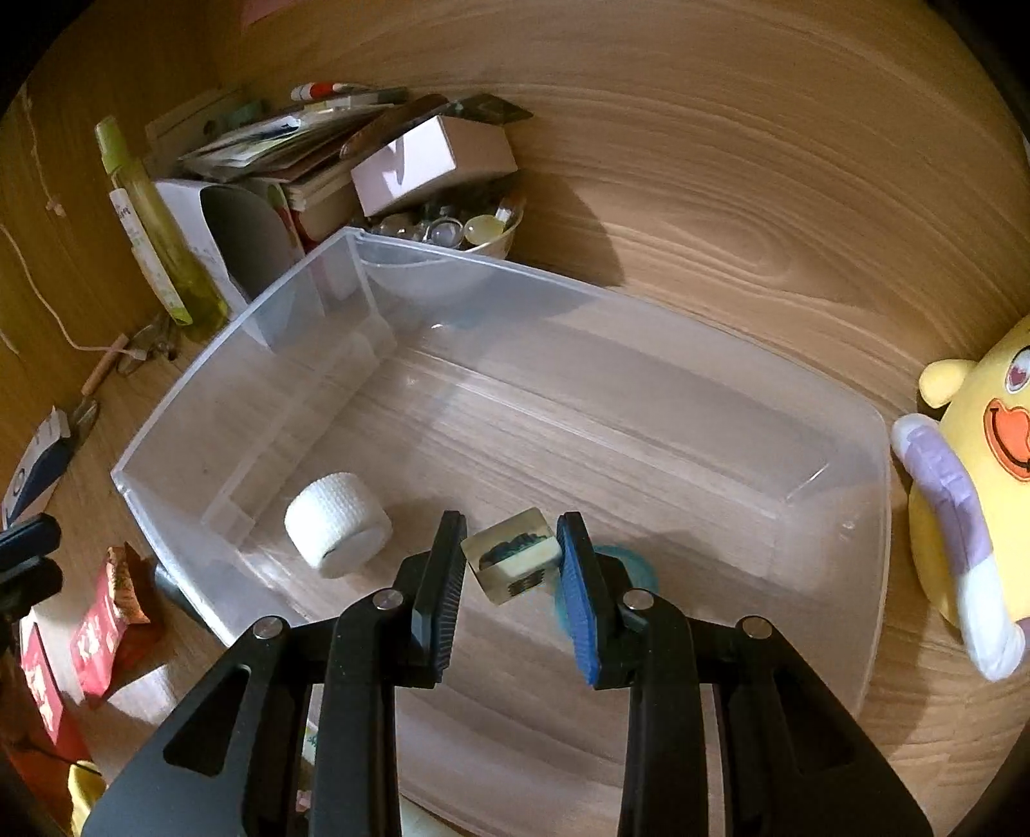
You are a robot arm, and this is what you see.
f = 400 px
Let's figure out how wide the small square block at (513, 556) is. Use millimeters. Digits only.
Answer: 25
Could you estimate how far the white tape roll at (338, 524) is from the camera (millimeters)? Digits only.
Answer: 127
